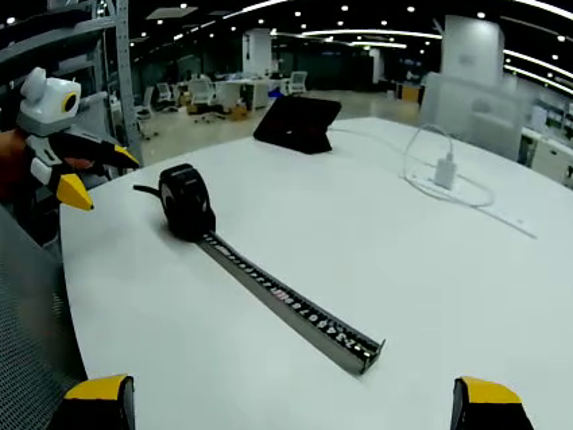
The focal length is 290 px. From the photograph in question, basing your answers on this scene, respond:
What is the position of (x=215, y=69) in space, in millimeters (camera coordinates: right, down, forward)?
(-1481, -3050, 5263)

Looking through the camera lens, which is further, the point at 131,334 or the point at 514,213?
the point at 514,213

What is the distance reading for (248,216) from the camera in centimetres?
39.2

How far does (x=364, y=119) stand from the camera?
1063 mm

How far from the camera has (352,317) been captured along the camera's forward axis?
23.5cm

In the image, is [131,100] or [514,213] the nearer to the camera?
[514,213]

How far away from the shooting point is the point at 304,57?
5358 millimetres

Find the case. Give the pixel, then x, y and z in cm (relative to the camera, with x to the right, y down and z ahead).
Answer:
(186, 200), at (-11.8, -1.9, 32.4)

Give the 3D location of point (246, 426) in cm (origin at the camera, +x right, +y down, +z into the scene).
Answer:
(-2.8, 13.9, 14.9)

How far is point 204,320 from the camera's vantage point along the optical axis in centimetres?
23.3

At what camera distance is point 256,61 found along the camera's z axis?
523.5cm

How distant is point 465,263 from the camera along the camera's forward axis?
0.30 metres

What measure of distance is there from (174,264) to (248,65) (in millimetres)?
5884

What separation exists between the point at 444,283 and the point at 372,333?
0.11 metres

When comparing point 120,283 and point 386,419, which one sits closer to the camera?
point 386,419

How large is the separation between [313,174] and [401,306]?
1.075 feet

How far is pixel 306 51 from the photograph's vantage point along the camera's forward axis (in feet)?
17.46

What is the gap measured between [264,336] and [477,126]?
1172mm
